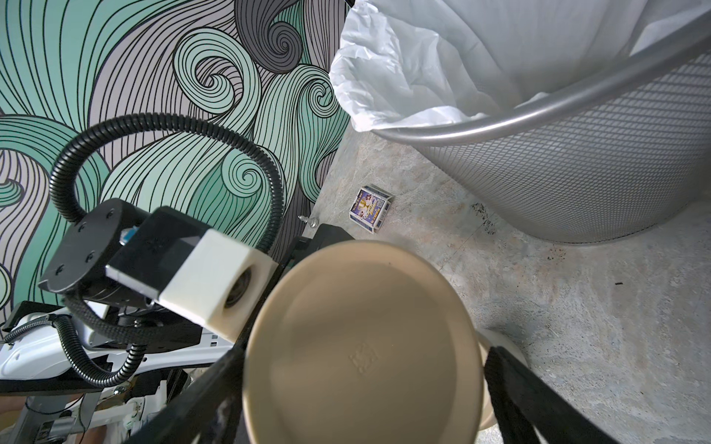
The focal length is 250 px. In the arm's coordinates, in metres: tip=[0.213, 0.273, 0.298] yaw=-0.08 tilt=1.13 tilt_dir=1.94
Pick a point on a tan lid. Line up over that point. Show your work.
Tan lid: at (364, 363)
Going straight down, the gripper lands at: (363, 361)
Error right in the image ~ 0.005 m
Error up in the image ~ -0.001 m
Image right, in the arm's axes = (cos(yaw), sin(yaw)) = (cos(-0.08), sin(-0.08)) = (0.997, -0.080)
Image up, in the arm's axes = (-sin(yaw), cos(yaw)) = (0.080, 0.997)
Move = error right * image right + error up * image up = 0.005 * (0.997, -0.080) + (-0.001) * (0.080, 0.997) = (0.005, -0.001) m
New position = tip + move = (0.213, 0.273) + (0.005, -0.001) = (0.218, 0.272) m
Distance to move = sqrt(0.005**2 + (-0.001)**2) = 0.005 m
Lined up to begin with (within 0.02 m)? 0.005 < 0.02, so yes
